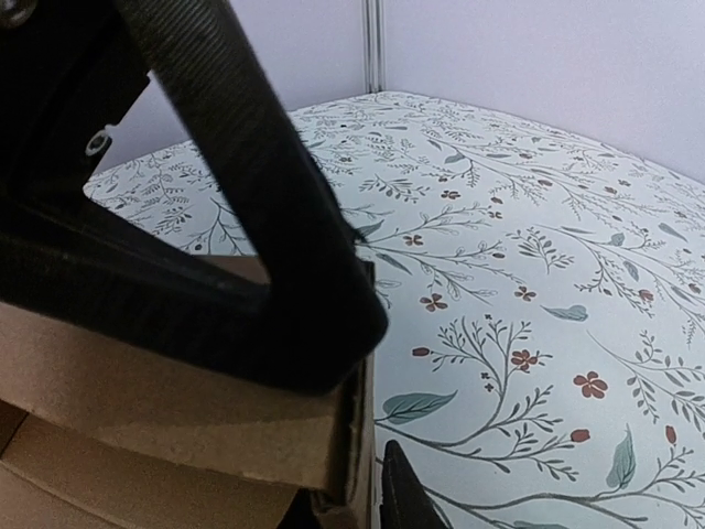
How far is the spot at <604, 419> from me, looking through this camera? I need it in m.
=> 0.129 m.
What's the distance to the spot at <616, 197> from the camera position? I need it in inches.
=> 11.7 in.
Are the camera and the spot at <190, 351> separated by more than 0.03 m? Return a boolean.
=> True
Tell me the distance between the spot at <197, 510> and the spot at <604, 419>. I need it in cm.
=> 16.6 cm.
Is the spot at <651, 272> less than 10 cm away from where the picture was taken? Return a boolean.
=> False
